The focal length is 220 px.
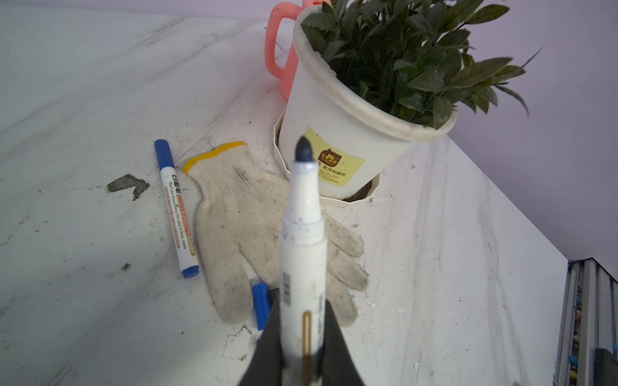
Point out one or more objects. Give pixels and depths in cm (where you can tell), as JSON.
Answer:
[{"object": "soiled white knitted glove", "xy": [240, 206], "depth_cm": 22.9}, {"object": "slim white uncapped marker pen", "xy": [303, 234]}]

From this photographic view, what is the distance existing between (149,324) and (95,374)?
1.38 inches

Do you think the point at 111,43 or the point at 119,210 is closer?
the point at 119,210

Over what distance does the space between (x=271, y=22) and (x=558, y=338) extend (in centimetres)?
57.5

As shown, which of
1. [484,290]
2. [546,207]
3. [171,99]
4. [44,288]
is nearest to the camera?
[44,288]

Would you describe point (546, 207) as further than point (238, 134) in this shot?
Yes

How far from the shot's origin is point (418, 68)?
0.150m

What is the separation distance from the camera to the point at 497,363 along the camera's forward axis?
9.98 inches

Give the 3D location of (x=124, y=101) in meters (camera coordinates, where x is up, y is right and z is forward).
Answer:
(0.095, -0.205, 0.249)

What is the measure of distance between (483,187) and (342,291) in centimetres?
40.0

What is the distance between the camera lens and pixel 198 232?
0.669ft

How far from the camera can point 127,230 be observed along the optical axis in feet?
0.621

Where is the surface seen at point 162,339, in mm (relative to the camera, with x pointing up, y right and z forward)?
(-106, -106, 164)

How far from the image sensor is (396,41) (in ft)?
0.506

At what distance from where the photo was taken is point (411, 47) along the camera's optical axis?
14.9 cm

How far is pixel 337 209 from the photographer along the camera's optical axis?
281mm

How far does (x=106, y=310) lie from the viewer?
16.1 cm

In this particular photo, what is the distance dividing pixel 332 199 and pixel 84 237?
0.760ft
